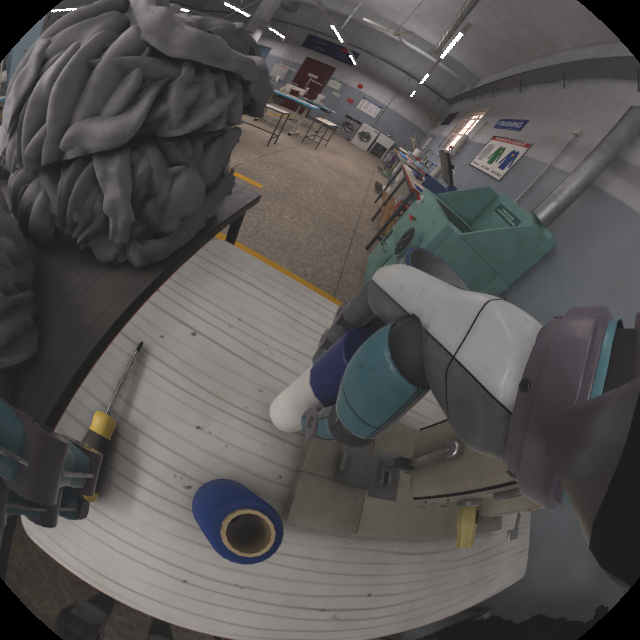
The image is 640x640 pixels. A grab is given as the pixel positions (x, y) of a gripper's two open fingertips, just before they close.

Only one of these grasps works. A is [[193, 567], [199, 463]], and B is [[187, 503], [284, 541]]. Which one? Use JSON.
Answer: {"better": "B", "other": "slips"}

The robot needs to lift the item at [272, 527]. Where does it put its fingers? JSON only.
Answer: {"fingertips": [[198, 546], [273, 494]]}

